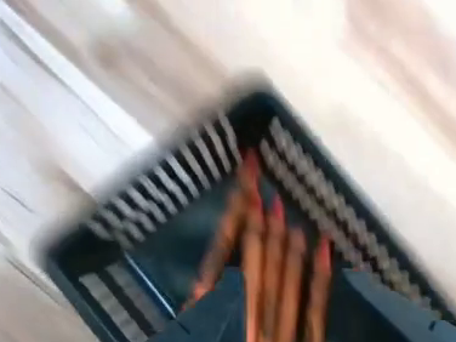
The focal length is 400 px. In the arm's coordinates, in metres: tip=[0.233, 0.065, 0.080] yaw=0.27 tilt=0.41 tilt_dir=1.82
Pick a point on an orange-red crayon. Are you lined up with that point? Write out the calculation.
Orange-red crayon: at (295, 255)
Going straight down, the gripper lands at: (281, 264)
Error right in the image ≈ 0.007 m
Error up in the image ≈ 0.004 m
Image right, in the arm's axes = (cos(yaw), sin(yaw)) = (cos(0.27), sin(0.27)) = (0.964, 0.267)
Image up, in the arm's axes = (-sin(yaw), cos(yaw)) = (-0.267, 0.964)
Move = error right · image right + error up · image up = 0.007 · (0.964, 0.267) + 0.004 · (-0.267, 0.964) = (0.006, 0.006) m
New position = tip + move = (0.233, 0.065) + (0.006, 0.006) = (0.239, 0.071) m
Length of the move = √(0.006² + 0.006²) = 0.008 m
Lined up (within 0.02 m)? 0.008 < 0.02, so yes
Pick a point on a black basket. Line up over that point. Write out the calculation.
Black basket: at (123, 261)
Going straight down, the gripper lands at: (281, 264)
Error right in the image ≈ -0.079 m
Error up in the image ≈ 0.001 m
Image right, in the arm's axes = (cos(yaw), sin(yaw)) = (cos(0.27), sin(0.27)) = (0.964, 0.267)
Image up, in the arm's axes = (-sin(yaw), cos(yaw)) = (-0.267, 0.964)
Move = error right · image right + error up · image up = -0.079 · (0.964, 0.267) + 0.001 · (-0.267, 0.964) = (-0.076, -0.020) m
New position = tip + move = (0.233, 0.065) + (-0.076, -0.020) = (0.157, 0.045) m
Length of the move = √((-0.076)² + (-0.020)²) = 0.079 m
Lined up already (within 0.02 m)? 0.079 ≥ 0.02, so no
